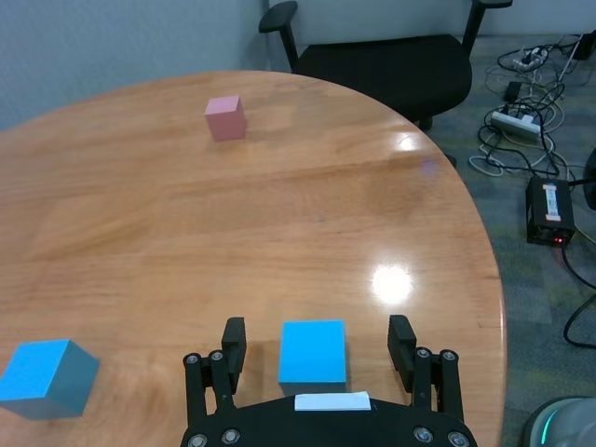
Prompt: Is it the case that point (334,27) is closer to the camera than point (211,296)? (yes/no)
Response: No.

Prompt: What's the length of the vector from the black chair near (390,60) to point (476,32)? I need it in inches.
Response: 10 inches.

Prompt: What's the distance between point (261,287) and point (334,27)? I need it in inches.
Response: 49 inches.

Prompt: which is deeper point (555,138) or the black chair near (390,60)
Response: Point (555,138).

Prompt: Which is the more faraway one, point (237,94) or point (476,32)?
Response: Point (476,32).

